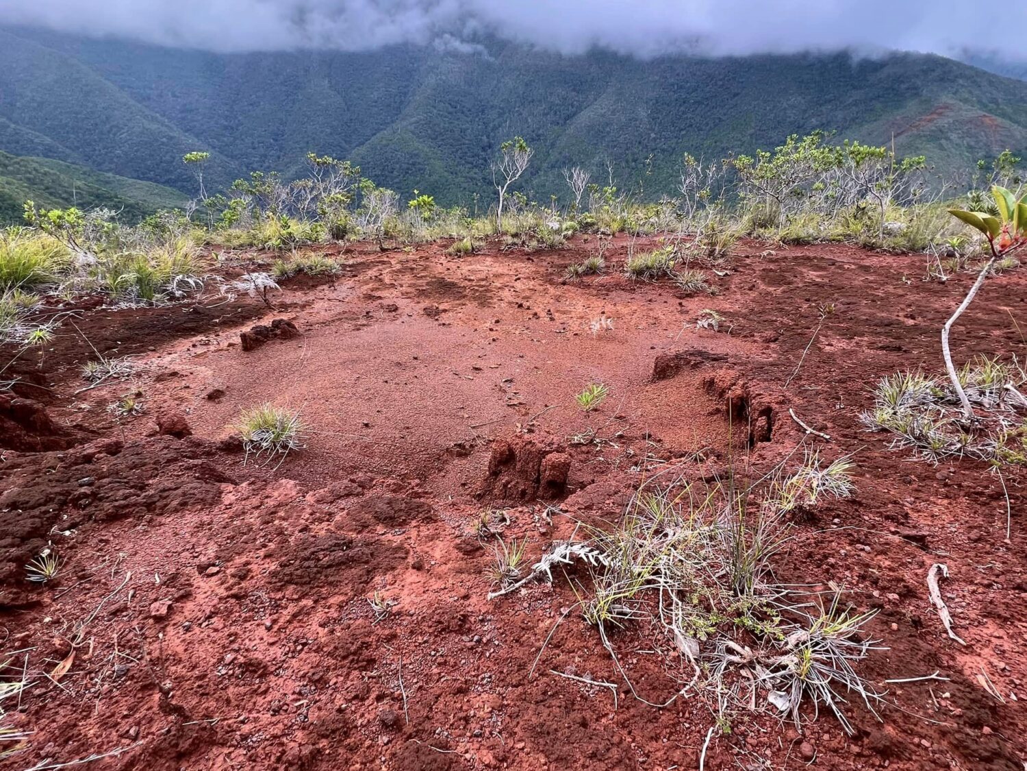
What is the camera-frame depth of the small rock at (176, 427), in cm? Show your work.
Edge pixels: (156, 425), (189, 425)
Actual size parallel to the image plane ≈ 18.8 cm
Size in pixels = 189 - 156 = 33 px
Focal length ≈ 460 px
Depth = focal length · actual size / size in pixels = 460 · 18.8 / 33 = 262.1 cm
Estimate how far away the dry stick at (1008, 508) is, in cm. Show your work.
Edge pixels: (997, 466), (1008, 540)
Actual size parallel to the image plane ≈ 26.3 cm
Size in pixels = √((1008 - 997)² + (540 - 466)²) = 75 px
Depth = focal length · actual size / size in pixels = 460 · 26.3 / 75 = 161.3 cm
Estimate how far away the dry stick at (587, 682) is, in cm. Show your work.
Edge pixels: (550, 670), (617, 708)
Actual size parallel to the image plane ≈ 20.8 cm
Size in pixels = √((617 - 550)² + (708 - 670)²) = 77 px
Depth = focal length · actual size / size in pixels = 460 · 20.8 / 77 = 124.3 cm
